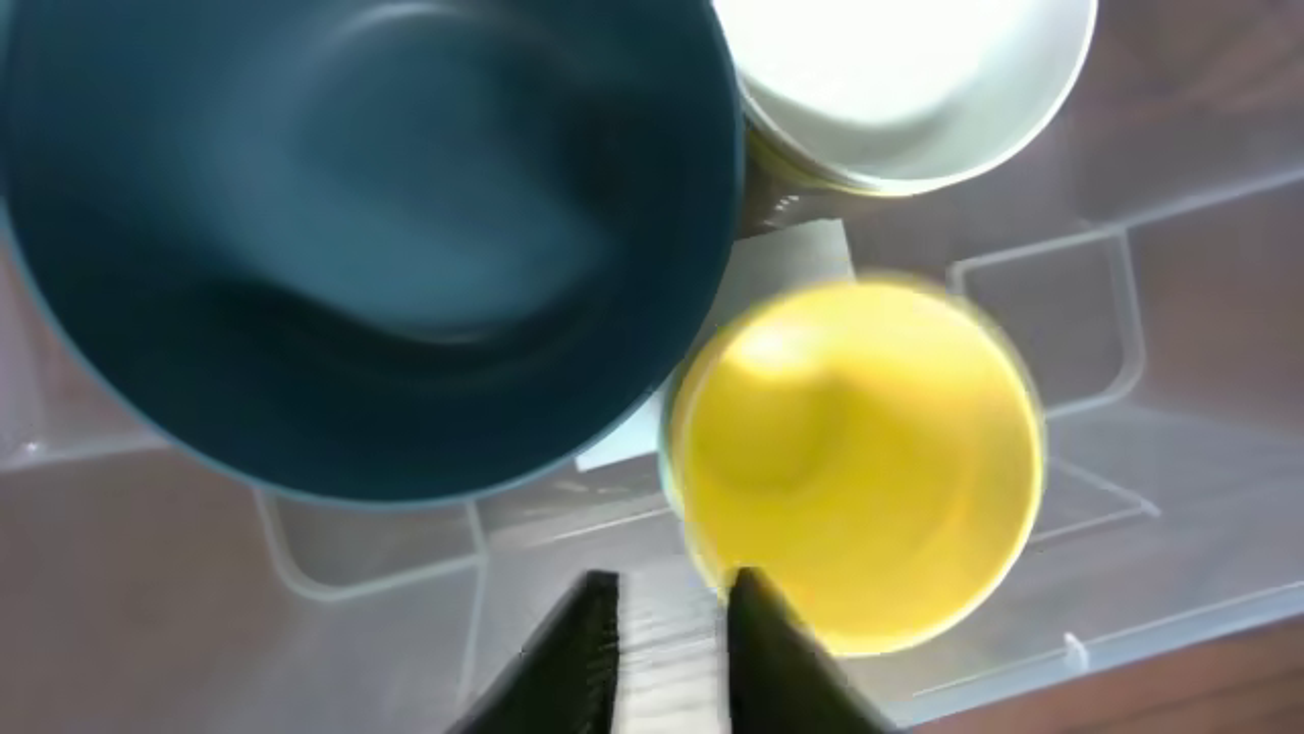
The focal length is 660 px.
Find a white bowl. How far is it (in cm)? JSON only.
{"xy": [909, 82], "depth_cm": 24.0}
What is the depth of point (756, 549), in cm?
19.7
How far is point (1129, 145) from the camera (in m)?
0.274
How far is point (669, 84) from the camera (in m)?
0.179
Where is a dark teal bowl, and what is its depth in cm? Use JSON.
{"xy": [345, 225], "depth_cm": 21.1}
